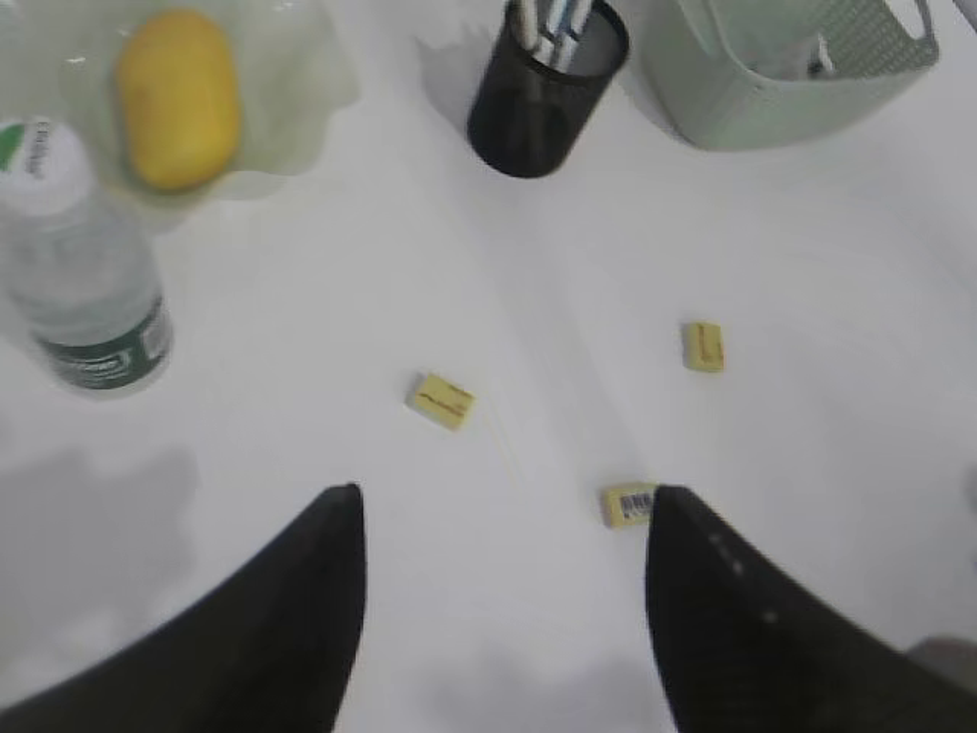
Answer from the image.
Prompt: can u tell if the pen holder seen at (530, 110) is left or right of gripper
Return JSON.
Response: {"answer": "right"}

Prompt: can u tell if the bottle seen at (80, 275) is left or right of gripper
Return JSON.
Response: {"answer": "left"}

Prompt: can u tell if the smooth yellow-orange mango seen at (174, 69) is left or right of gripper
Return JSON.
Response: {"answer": "left"}

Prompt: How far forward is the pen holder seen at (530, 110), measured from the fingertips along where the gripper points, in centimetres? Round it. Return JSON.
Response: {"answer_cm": 39}

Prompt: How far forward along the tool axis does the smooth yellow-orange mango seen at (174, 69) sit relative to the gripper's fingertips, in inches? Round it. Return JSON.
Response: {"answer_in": 14}

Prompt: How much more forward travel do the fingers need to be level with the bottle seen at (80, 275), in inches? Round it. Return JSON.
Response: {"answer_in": 7}

